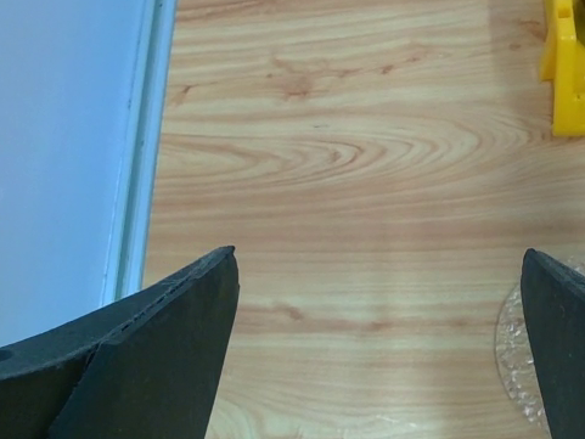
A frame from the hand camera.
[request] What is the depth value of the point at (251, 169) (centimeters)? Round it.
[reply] Its depth is about 40cm.
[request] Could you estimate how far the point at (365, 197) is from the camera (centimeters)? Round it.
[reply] 37cm or so.
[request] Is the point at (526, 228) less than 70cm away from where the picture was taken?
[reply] yep
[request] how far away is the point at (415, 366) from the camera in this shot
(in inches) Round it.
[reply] Maybe 13in.
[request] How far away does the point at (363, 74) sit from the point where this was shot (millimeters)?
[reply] Roughly 391mm from the viewpoint.
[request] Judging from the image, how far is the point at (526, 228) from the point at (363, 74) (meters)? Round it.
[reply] My estimate is 0.16m.
